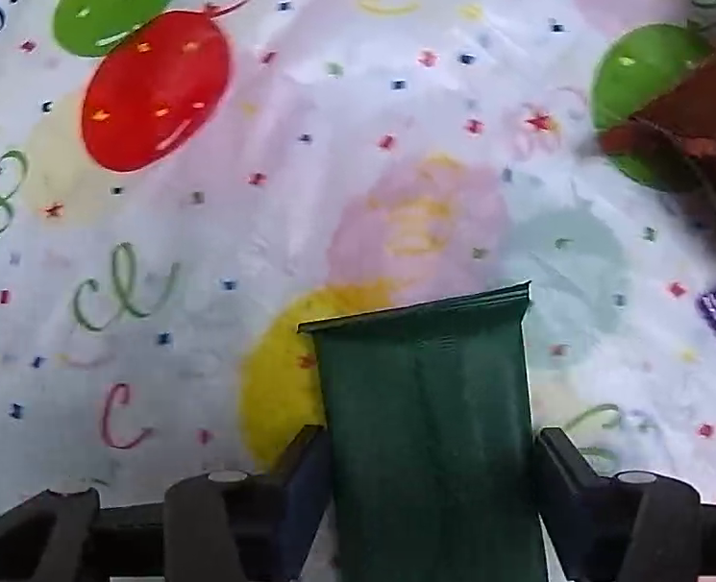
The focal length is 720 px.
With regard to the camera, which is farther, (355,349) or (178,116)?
(178,116)

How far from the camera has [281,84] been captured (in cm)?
18.1

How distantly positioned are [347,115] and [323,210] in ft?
0.085

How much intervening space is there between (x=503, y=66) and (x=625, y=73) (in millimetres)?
34

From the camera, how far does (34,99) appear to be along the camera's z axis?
0.608 feet

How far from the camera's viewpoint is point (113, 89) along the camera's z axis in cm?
18.5

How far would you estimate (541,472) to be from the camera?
0.136 metres

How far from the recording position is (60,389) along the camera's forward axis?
0.171 m

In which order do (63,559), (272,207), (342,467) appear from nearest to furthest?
(63,559) < (342,467) < (272,207)

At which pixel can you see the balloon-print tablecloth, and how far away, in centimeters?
(152,208), 17.7 centimeters

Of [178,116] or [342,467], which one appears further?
[178,116]

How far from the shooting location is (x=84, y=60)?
0.187 m

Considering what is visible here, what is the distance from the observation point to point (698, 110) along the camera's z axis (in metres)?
0.150

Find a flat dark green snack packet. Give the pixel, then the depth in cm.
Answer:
[431, 458], 14.8 cm

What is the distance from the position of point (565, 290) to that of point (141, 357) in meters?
0.105

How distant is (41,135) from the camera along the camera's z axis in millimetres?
183

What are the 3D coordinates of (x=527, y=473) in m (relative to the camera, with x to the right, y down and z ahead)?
(0.035, 0.039, 0.145)

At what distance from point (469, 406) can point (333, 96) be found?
0.282 feet

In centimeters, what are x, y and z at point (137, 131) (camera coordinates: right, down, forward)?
(-5.9, -4.2, 18.2)
